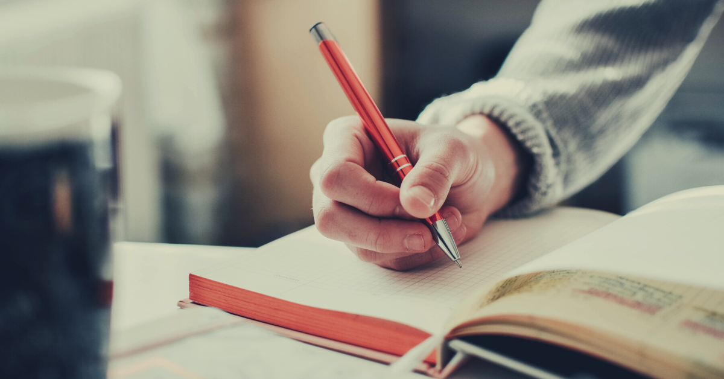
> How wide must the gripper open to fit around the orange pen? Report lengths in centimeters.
About 1.0 centimetres
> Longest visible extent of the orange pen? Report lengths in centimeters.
About 14.4 centimetres
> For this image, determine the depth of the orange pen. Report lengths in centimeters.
About 28.2 centimetres
